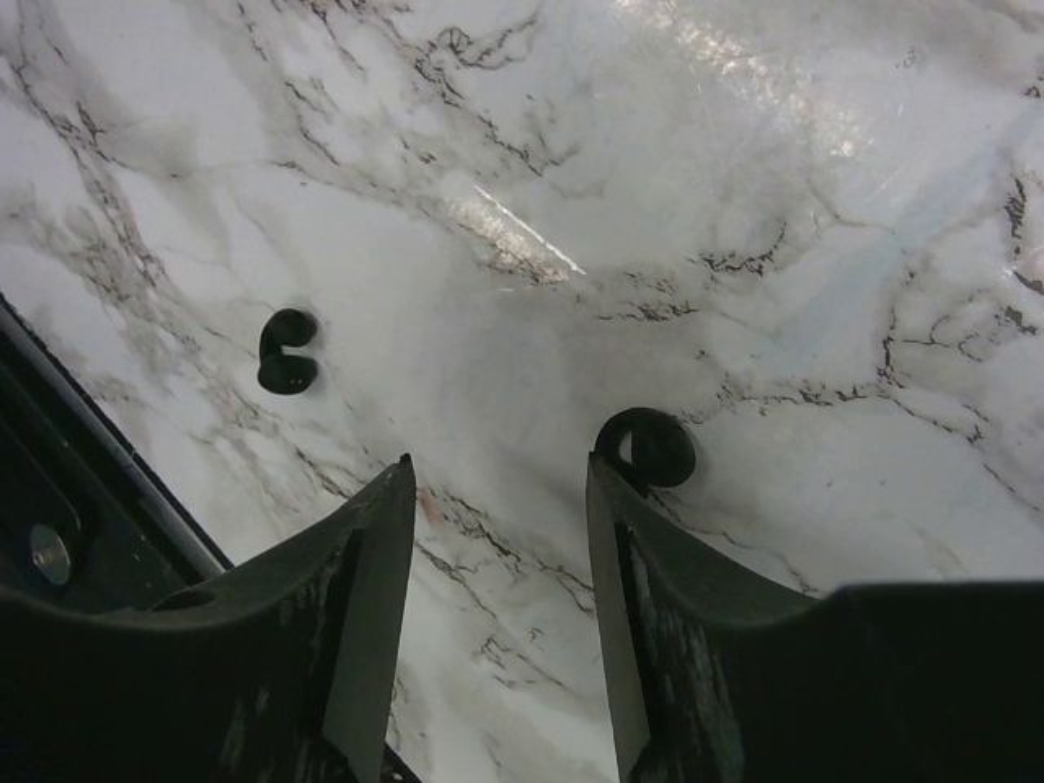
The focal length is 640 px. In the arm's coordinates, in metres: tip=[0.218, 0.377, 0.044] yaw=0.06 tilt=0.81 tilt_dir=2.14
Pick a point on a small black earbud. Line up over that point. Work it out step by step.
Small black earbud: pixel (284, 374)
Where the gripper would land: (552, 449)
Gap right in the image ~ -0.085 m
Gap up in the image ~ 0.018 m
Image right, in the arm's axes = (cos(yaw), sin(yaw)) = (cos(0.06), sin(0.06)) = (0.998, 0.060)
Image up, in the arm's axes = (-sin(yaw), cos(yaw)) = (-0.060, 0.998)
Move = gap right * image right + gap up * image up = -0.085 * (0.998, 0.060) + 0.018 * (-0.060, 0.998) = (-0.086, 0.013) m
Target = tip + move = (0.218, 0.377) + (-0.086, 0.013) = (0.132, 0.390) m
Distance to move = sqrt((-0.086)**2 + 0.013**2) = 0.087 m
Lined up before moving (within 0.02 m)? 0.087 >= 0.02, so no
